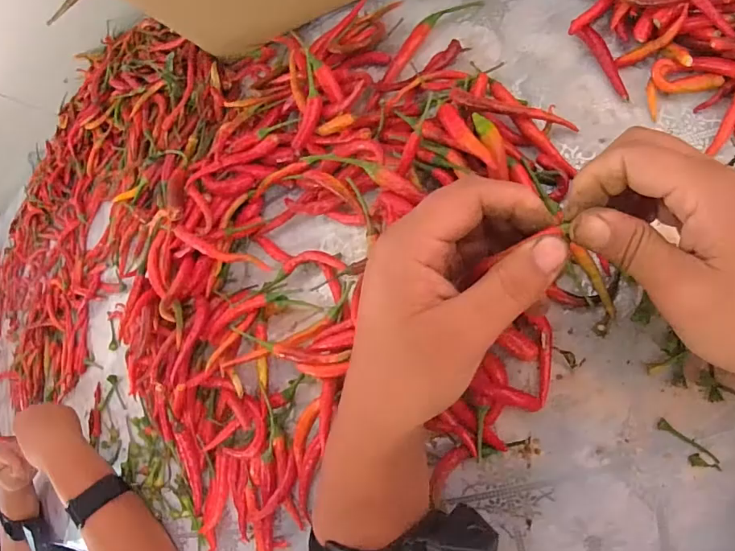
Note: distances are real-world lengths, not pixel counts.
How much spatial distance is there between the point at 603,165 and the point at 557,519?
0.194 m

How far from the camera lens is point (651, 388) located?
23.0 centimetres

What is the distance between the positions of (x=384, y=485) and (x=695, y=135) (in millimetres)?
269

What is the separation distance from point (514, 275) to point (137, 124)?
47.4cm

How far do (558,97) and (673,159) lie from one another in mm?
160

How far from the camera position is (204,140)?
463 mm

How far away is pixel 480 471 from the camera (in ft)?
0.883

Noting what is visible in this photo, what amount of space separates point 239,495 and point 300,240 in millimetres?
204

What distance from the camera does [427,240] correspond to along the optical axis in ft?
0.627

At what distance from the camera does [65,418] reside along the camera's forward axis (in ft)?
1.511

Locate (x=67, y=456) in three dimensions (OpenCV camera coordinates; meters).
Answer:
(-0.315, 0.167, 0.416)

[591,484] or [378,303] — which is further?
[591,484]

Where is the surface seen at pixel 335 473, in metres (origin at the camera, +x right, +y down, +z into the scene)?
(-0.016, 0.092, 0.219)

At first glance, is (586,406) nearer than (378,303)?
No

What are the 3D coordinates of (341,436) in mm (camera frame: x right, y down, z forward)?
(-12, 72, 216)

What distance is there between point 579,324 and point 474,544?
0.438 ft

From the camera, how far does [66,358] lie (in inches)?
21.37

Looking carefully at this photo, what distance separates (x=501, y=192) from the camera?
191 millimetres

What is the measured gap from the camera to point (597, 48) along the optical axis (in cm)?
28.0

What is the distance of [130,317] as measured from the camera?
0.408 metres
